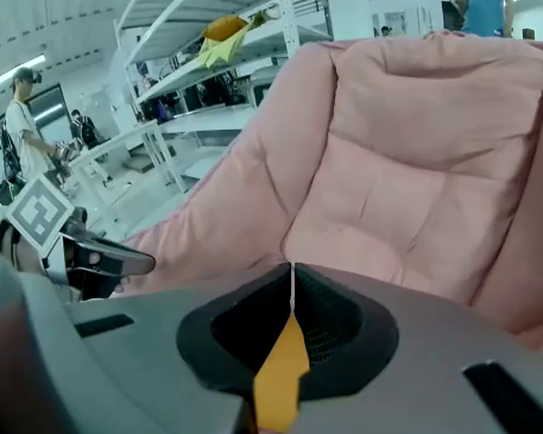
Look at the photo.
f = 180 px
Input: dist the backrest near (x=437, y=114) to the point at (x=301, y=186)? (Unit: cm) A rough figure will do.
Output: The direct distance between the backrest near (x=437, y=114) and the point at (x=301, y=186) works out to 27 cm.
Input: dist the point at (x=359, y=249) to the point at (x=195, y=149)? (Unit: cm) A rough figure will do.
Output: The direct distance between the point at (x=359, y=249) and the point at (x=195, y=149) works out to 246 cm.
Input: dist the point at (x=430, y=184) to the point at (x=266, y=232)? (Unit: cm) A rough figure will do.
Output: The direct distance between the point at (x=430, y=184) and the point at (x=266, y=232) works out to 31 cm.
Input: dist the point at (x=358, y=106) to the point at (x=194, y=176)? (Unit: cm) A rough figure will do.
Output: The direct distance between the point at (x=358, y=106) and the point at (x=194, y=176) works out to 161 cm.
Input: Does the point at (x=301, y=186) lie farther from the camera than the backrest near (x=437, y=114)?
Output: Yes.
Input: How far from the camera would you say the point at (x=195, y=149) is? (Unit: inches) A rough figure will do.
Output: Relative to the camera, the point at (x=195, y=149) sits at a depth of 88 in.
